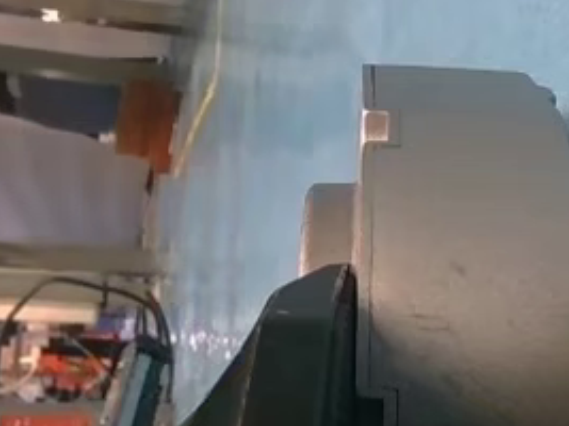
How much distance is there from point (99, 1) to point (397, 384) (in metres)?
0.916

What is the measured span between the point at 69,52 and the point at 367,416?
100.2 centimetres

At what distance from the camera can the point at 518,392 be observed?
0.083 meters

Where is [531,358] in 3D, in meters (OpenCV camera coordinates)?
(0.025, 0.015, 0.084)

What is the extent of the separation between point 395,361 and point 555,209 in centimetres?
2.5

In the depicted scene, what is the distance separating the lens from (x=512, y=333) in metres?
0.085

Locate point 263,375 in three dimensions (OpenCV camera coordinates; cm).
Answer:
(-0.2, 1.4, 7.3)

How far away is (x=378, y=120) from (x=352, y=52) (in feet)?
0.719

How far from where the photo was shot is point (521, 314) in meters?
0.085

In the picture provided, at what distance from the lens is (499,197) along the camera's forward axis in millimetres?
93

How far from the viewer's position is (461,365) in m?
0.084

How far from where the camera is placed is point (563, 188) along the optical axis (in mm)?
93

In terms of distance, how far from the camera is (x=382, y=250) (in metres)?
0.091

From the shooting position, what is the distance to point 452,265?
0.088 meters

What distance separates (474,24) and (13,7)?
83.3cm

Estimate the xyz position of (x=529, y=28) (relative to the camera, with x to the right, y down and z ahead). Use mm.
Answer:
(53, -40, 176)

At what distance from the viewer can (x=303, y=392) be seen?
0.071 metres
